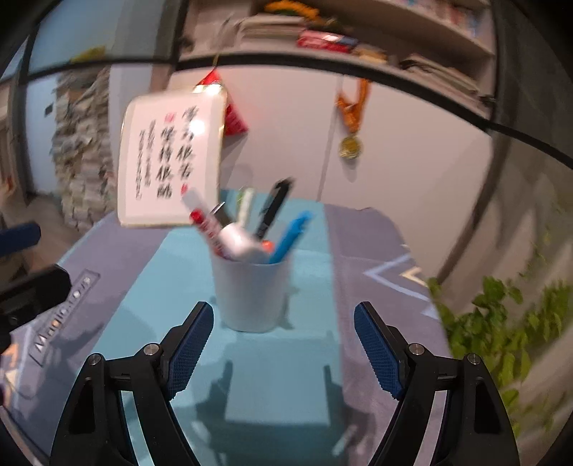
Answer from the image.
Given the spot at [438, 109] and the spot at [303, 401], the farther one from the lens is the spot at [438, 109].
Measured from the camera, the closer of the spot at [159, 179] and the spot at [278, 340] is the spot at [278, 340].
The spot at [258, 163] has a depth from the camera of 60.9 cm.
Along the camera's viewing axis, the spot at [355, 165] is 56.4 cm out.
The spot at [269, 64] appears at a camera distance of 45.0 cm.
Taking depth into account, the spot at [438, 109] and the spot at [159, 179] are 69.1 cm apart.
